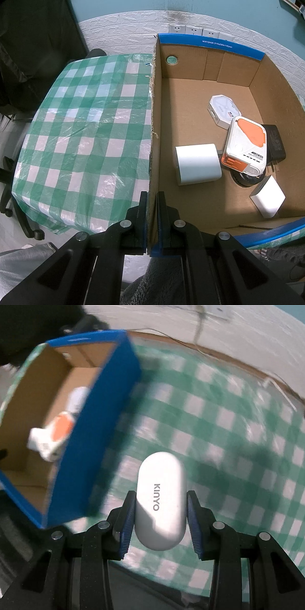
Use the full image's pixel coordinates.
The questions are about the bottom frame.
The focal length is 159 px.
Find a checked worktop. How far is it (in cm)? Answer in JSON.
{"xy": [257, 469], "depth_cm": 24.8}
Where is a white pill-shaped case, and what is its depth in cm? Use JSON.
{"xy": [160, 498], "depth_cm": 10.9}
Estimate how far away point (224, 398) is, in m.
0.26
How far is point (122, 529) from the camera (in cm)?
7.5
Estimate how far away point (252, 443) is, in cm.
25.1
